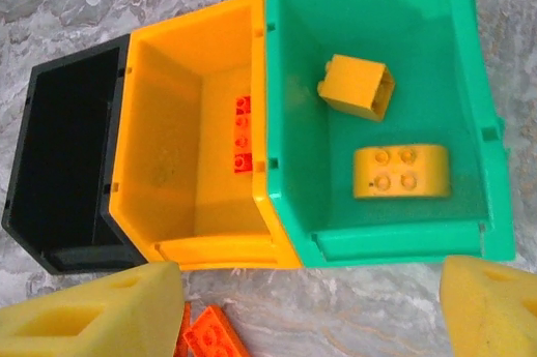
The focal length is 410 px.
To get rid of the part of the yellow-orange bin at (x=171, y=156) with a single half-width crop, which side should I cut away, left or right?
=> left
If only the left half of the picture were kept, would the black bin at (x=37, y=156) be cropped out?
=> no
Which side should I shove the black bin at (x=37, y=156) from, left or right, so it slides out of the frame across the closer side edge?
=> right
